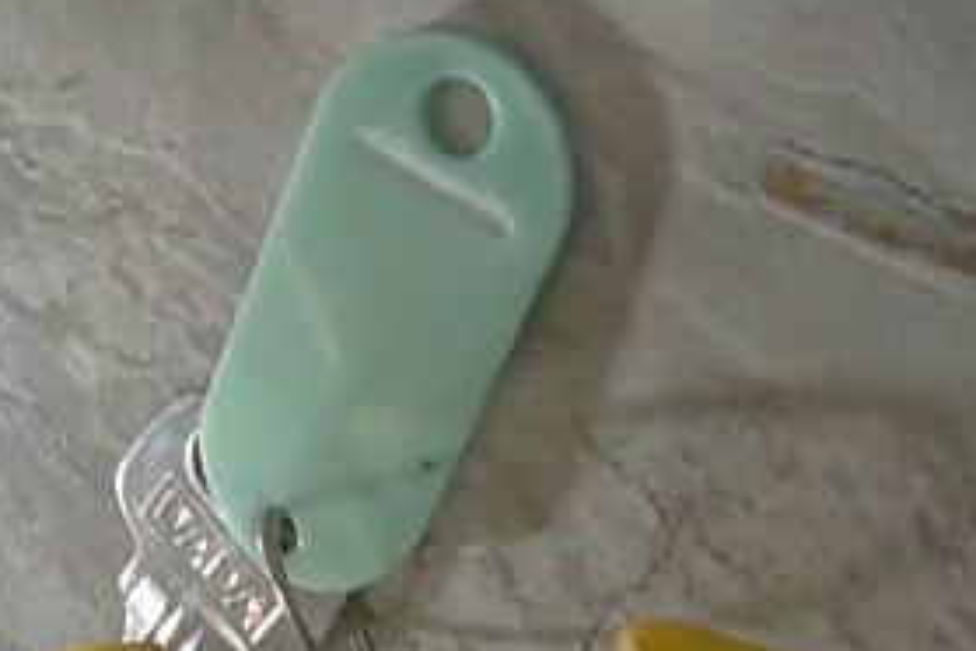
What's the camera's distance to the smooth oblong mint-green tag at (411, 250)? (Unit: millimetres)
105 mm.

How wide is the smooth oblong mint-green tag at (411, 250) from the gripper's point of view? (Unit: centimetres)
2.2 cm.

